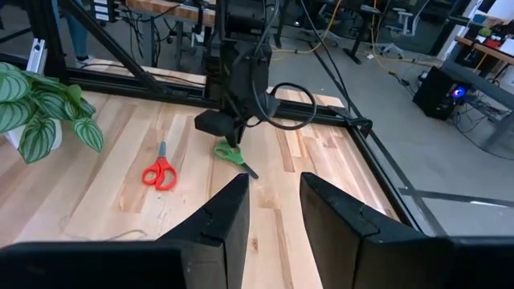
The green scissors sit 53 centimeters from the camera.
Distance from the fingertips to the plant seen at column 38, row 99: 43 centimeters.
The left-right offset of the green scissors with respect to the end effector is 7 centimeters to the left.
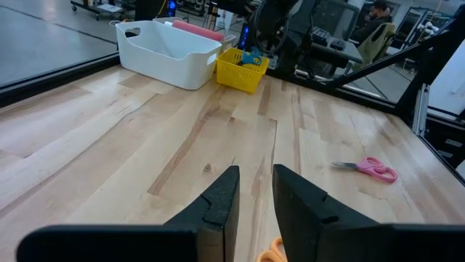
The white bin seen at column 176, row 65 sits 45 centimeters from the camera.
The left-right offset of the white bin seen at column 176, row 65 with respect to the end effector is 12 centimeters to the left.
